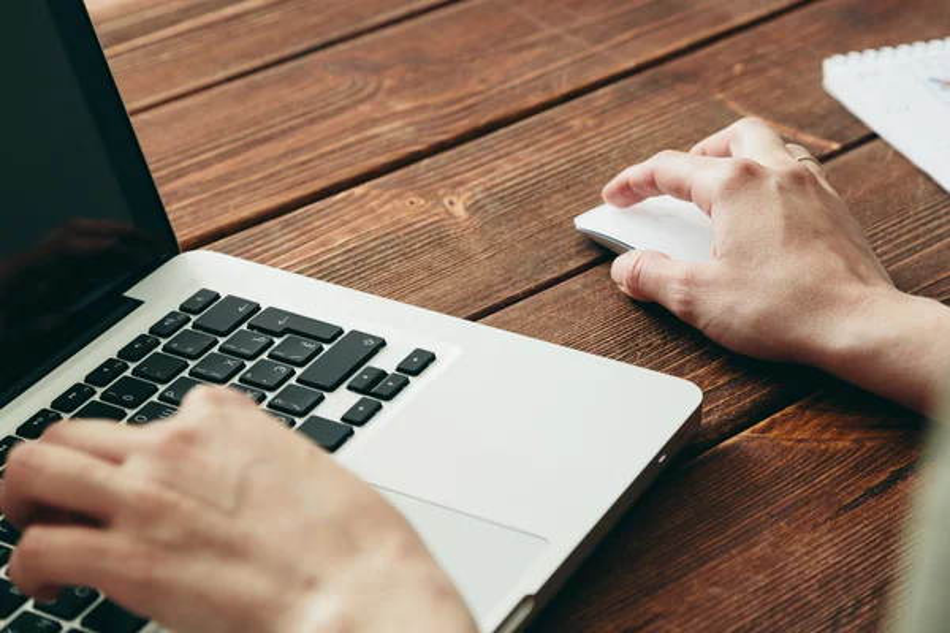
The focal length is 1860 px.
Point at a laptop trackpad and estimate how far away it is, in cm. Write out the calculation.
Position in the image: (472, 549)
Edges: (377, 488), (518, 579)
Apparent size = √((518 − 377)² + (579 − 488)²) = 168 px
Actual size ≈ 5.5 cm
Depth = focal length × actual size ÷ apparent size = 1860 × 5.5 ÷ 168 = 60.9 cm
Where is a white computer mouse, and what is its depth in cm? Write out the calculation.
Position in the image: (651, 228)
Edges: (575, 222), (711, 233)
Apparent size = √((711 − 575)² + (233 − 222)²) = 136 px
Actual size ≈ 5.6 cm
Depth = focal length × actual size ÷ apparent size = 1860 × 5.6 ÷ 136 = 76.6 cm
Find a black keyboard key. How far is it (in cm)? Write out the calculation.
Position in the image: (295, 325)
Edges: (254, 318), (342, 333)
Apparent size = √((342 − 254)² + (333 − 318)²) = 89 px
Actual size ≈ 3.4 cm
Depth = focal length × actual size ÷ apparent size = 1860 × 3.4 ÷ 89 = 71.1 cm
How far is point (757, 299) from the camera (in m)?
0.701
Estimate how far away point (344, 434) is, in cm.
65.2
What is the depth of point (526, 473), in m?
0.634
